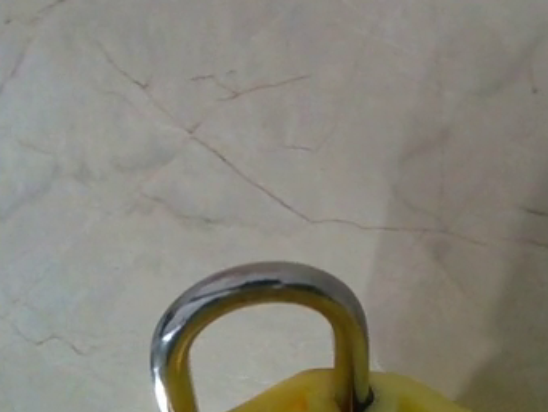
Out of pixel 427,348 and pixel 63,218, closest to the camera is pixel 427,348.
Pixel 101,316 appears at a camera distance of 0.155 metres.
Relative to the camera, pixel 378,204 sits at a depth of 0.096 metres.
The distance between the lens and pixel 148,225 is 0.135 metres.
Pixel 547,222 has a depth from the camera of 0.079 metres.
Along the camera's viewing axis, pixel 375,387 is 0.086 metres out.
